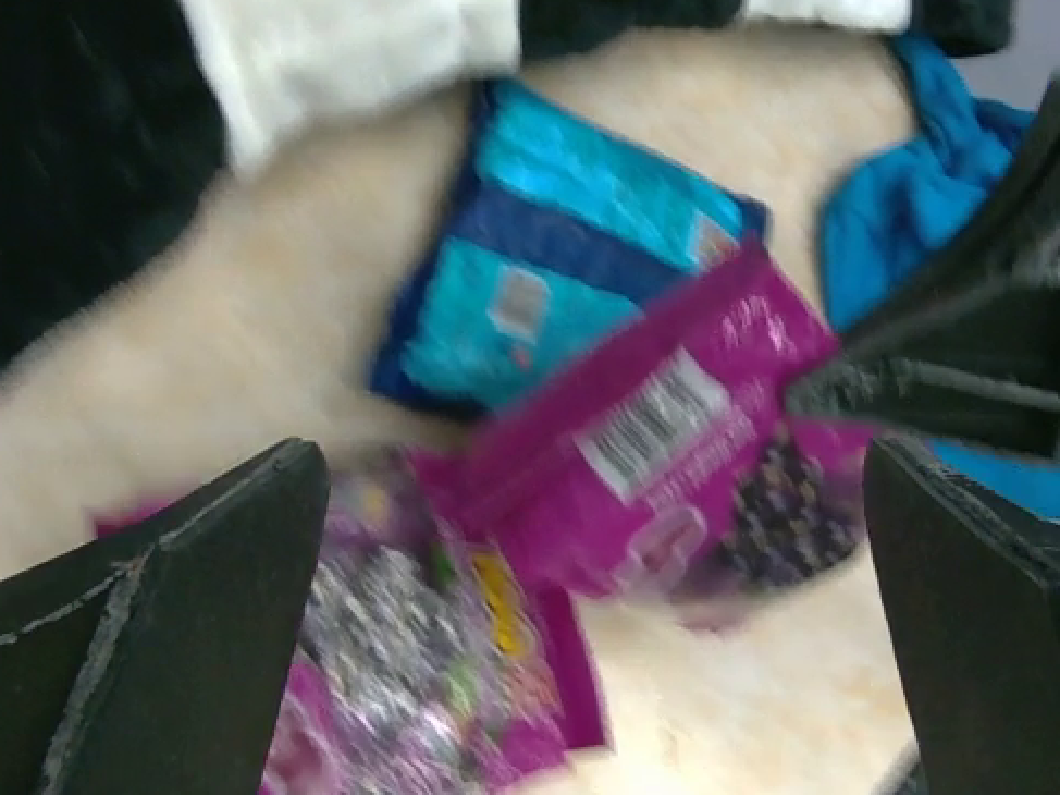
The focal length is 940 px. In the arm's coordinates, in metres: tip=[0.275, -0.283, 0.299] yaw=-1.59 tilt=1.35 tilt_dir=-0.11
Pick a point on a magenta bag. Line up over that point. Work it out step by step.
Magenta bag: at (649, 486)
Going straight down, the gripper lands at: (377, 642)
Error right in the picture ≈ 0.069 m
Error up in the picture ≈ 0.040 m
Picture right, in the arm's axes = (cos(yaw), sin(yaw)) = (cos(-1.59), sin(-1.59)) = (-0.019, -1.000)
Picture up, in the arm's axes = (-sin(yaw), cos(yaw)) = (1.000, -0.019)
Move = error right * picture right + error up * picture up = 0.069 * (-0.019, -1.000) + 0.040 * (1.000, -0.019) = (0.039, -0.070) m
New position = tip + move = (0.275, -0.283) + (0.039, -0.070) = (0.314, -0.353) m
Distance to move = sqrt(0.039^2 + (-0.070)^2) = 0.080 m
Lined up already (within 0.02 m)? 0.080 >= 0.02, so no
